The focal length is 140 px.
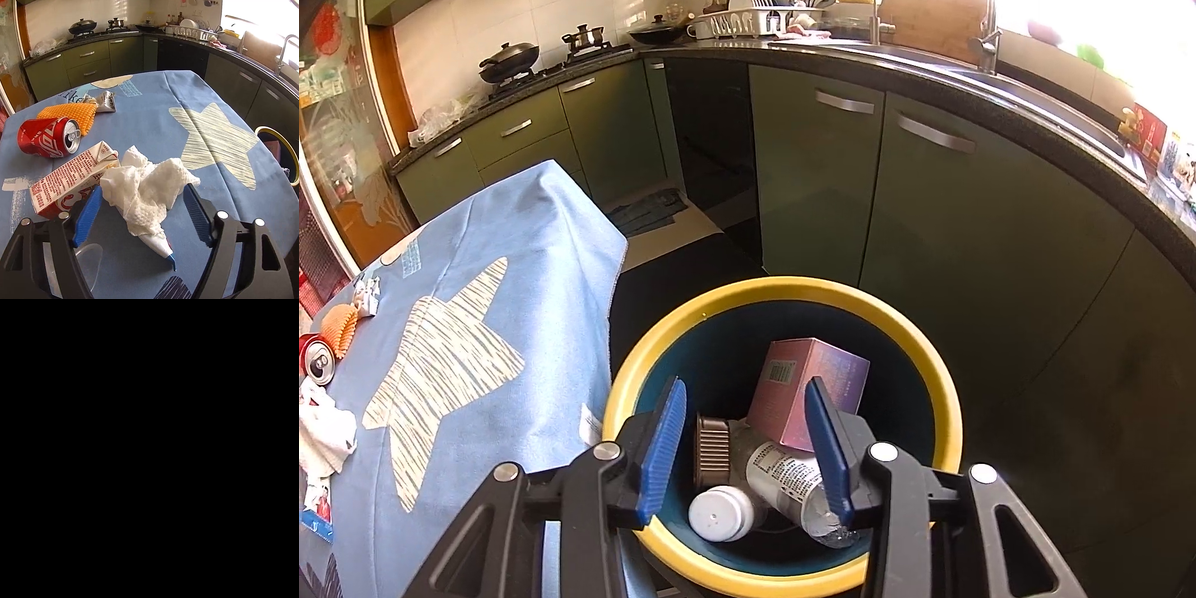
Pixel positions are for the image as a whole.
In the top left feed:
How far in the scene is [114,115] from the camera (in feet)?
0.899

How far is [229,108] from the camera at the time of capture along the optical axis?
32.2 centimetres

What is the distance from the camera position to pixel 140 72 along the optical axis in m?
1.504

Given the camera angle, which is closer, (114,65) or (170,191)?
(170,191)

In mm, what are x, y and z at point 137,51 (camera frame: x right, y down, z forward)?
(-118, -1074, 1282)

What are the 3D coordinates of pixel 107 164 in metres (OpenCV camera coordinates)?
(-0.043, 0.015, 0.141)

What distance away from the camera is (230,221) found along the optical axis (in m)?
0.063

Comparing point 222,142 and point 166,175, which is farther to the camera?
point 222,142

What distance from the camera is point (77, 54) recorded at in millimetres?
995

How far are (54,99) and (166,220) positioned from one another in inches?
14.53

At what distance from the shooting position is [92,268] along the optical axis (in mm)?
109

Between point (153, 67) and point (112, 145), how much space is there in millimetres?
1405

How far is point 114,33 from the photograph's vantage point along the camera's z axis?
3.570 feet

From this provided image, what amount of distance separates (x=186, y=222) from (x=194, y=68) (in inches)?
41.89

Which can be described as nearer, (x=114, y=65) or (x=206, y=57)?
(x=206, y=57)

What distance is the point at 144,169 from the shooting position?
0.134 m

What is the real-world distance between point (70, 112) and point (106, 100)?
0.080 meters
